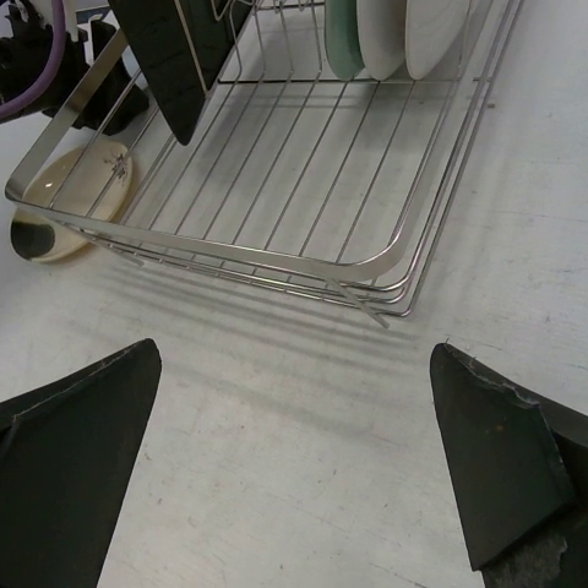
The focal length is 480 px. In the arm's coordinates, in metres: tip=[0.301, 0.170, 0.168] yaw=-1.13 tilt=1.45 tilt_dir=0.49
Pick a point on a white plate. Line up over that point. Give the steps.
White plate: pixel (377, 58)
Going straight down, the gripper lands at: (401, 463)
Offset right in the picture ~ 0.025 m, ignoring height (the point only appears left of the landing spot because of the viewpoint)
Offset up in the picture ~ 0.257 m
Picture right, in the arm's axes = (cos(yaw), sin(yaw)) = (cos(-1.13), sin(-1.13)) = (0.427, -0.904)
Picture up, in the arm's axes = (-sin(yaw), cos(yaw)) = (0.904, 0.427)
Move = offset right * picture right + offset up * picture up = 0.025 * (0.427, -0.904) + 0.257 * (0.904, 0.427) = (0.243, 0.087) m
Goal = tip + move = (0.301, 0.170) + (0.243, 0.087) = (0.544, 0.257) m
Distance to move = sqrt(0.243**2 + 0.087**2) = 0.258 m
Lined up to begin with (within 0.02 m)? 0.258 >= 0.02, so no
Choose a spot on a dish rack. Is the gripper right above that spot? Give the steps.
Dish rack: pixel (311, 186)
Going straight down, the gripper lands at: (401, 463)
Offset right in the picture ~ -0.051 m
Offset up in the picture ~ 0.222 m
Picture right, in the arm's axes = (cos(yaw), sin(yaw)) = (cos(-1.13), sin(-1.13)) = (0.427, -0.904)
Picture up, in the arm's axes = (-sin(yaw), cos(yaw)) = (0.904, 0.427)
Move = offset right * picture right + offset up * picture up = -0.051 * (0.427, -0.904) + 0.222 * (0.904, 0.427) = (0.179, 0.141) m
Goal = tip + move = (0.301, 0.170) + (0.179, 0.141) = (0.480, 0.311) m
Distance to move = sqrt(0.179**2 + 0.141**2) = 0.228 m
Lined up (within 0.02 m)? 0.228 >= 0.02, so no
